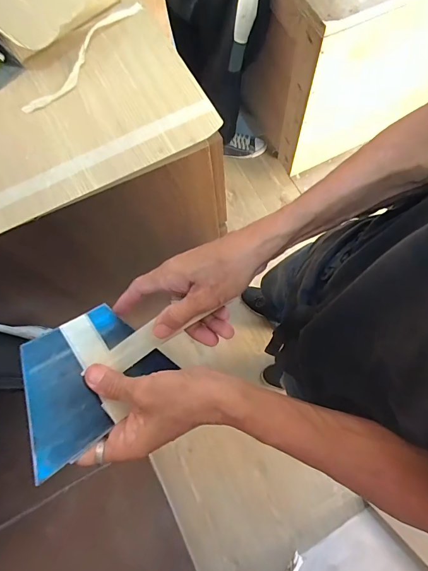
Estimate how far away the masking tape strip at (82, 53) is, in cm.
54.3
